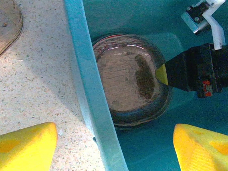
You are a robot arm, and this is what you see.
Horizontally, the smoky-brown plate located at (120, 79) is offset from the gripper to the right.
The forward distance from the fingertips along the approach axis to the smoky-brown plate located at (120, 79) is 7.1 in.
